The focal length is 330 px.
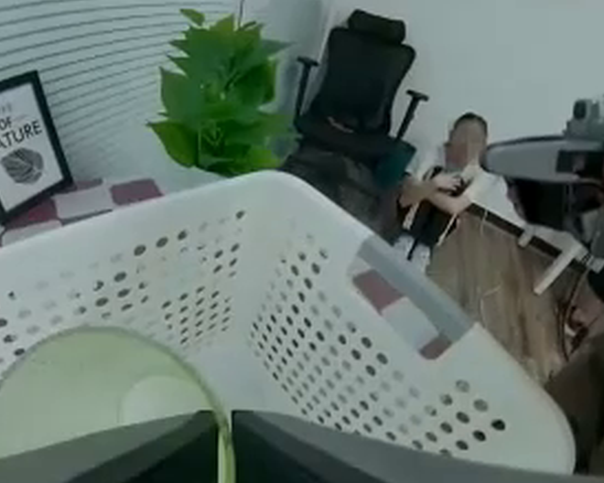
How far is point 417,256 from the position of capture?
1685mm

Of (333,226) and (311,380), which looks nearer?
(333,226)

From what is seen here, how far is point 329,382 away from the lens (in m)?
0.268

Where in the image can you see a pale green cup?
(80, 387)

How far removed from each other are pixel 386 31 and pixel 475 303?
161.6cm

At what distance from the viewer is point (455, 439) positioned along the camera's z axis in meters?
0.195

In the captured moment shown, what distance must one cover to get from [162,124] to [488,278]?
6.568ft

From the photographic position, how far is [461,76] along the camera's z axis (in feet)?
6.398

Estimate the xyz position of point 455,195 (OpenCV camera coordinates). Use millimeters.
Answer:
(765, -229, 1642)

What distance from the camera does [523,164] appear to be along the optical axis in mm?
265

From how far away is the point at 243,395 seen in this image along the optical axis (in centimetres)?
31.3

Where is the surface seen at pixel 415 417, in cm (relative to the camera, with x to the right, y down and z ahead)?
(8.2, 11.9, 21.5)

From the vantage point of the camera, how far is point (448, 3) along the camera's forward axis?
1.728 meters

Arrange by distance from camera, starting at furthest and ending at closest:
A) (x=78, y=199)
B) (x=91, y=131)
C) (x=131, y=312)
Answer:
(x=91, y=131) → (x=78, y=199) → (x=131, y=312)

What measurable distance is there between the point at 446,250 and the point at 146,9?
1.914 meters

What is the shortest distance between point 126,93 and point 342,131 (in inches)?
51.94

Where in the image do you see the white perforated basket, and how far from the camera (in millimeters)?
[391, 334], 216 millimeters

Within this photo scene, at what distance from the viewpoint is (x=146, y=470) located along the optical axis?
0.211ft

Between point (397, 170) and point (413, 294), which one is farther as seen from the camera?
point (397, 170)
